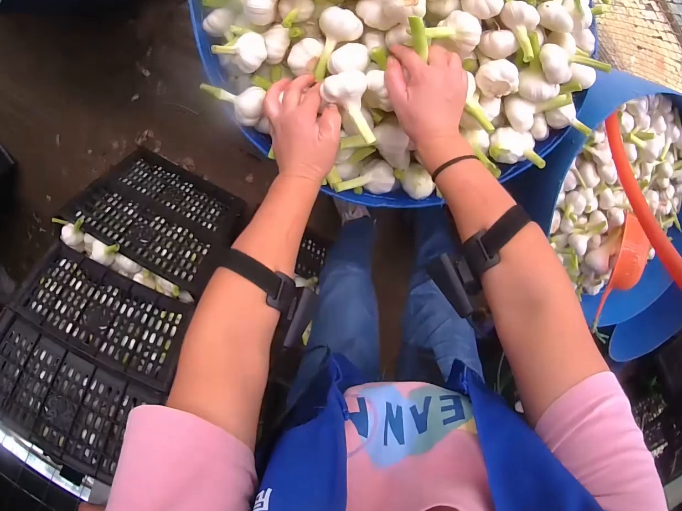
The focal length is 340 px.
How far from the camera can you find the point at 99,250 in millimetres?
645

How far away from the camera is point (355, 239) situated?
2.907 feet

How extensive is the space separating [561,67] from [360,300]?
1.821 feet

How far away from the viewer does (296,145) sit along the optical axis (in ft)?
1.170

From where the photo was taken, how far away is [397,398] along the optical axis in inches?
10.92

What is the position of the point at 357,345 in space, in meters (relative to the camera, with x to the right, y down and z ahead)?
(0.030, 0.165, 0.605)

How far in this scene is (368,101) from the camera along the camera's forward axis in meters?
0.379

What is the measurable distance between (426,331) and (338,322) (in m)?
0.175

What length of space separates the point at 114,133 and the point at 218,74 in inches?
33.50

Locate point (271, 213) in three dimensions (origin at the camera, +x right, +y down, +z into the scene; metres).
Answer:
(-0.070, -0.042, 0.335)

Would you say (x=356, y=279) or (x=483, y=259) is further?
(x=356, y=279)

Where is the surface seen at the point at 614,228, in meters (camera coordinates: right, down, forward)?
(0.625, -0.042, 0.584)

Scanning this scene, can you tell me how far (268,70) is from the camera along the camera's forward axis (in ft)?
1.300

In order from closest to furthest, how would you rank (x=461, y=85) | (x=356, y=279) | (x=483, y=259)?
(x=483, y=259)
(x=461, y=85)
(x=356, y=279)

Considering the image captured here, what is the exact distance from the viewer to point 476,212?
29.6 cm

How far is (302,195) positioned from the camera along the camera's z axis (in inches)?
13.88

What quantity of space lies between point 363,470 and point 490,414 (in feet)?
0.329

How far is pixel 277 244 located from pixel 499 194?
218 mm

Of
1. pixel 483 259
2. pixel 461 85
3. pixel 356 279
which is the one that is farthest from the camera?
pixel 356 279

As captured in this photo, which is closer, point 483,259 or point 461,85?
point 483,259

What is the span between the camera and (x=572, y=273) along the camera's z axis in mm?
657

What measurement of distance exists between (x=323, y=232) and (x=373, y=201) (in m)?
0.687
